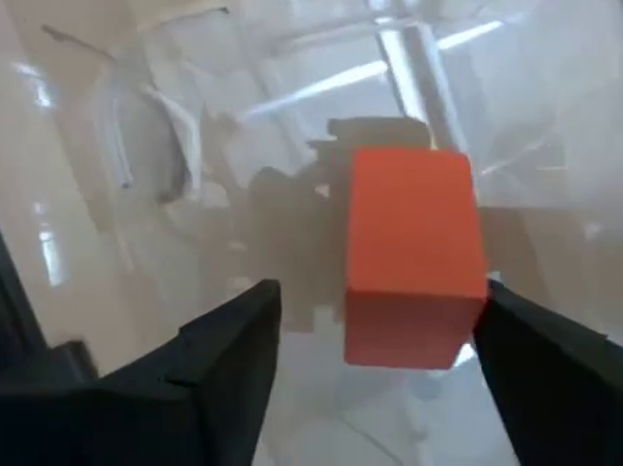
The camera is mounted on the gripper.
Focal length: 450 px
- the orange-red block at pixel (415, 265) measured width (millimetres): 28
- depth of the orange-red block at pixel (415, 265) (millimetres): 92
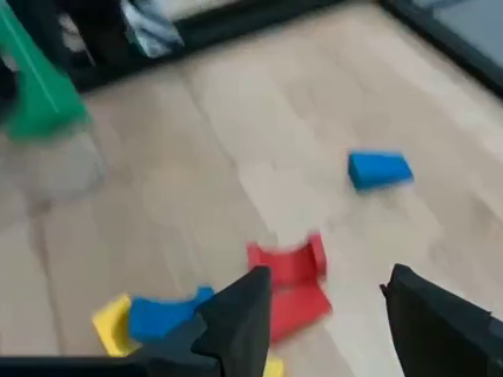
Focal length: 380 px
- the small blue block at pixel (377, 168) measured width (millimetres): 34
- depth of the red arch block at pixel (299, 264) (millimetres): 317
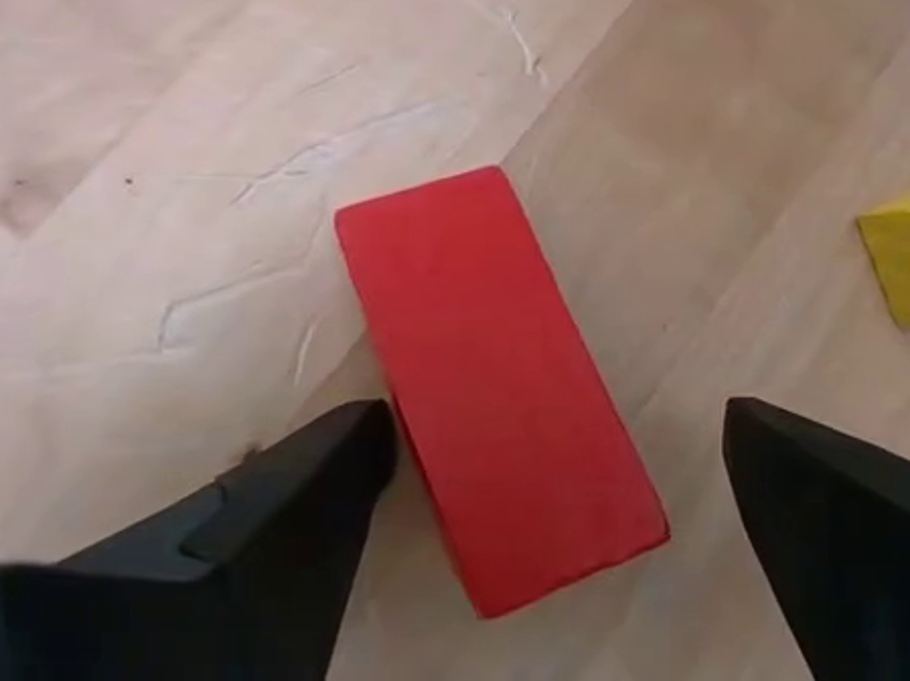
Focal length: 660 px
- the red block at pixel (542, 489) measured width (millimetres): 25
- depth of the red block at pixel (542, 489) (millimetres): 80
